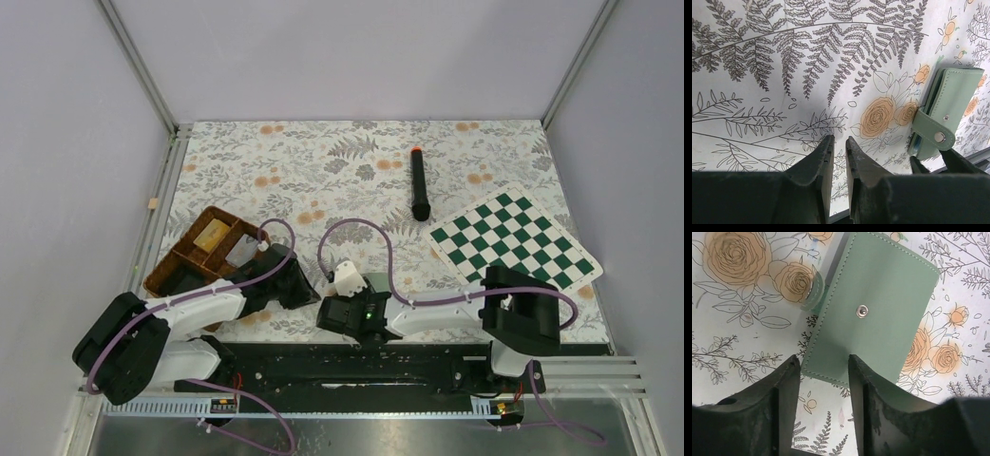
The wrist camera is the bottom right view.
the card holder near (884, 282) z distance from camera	0.155 m.
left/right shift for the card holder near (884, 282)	Right: 0.041 m.
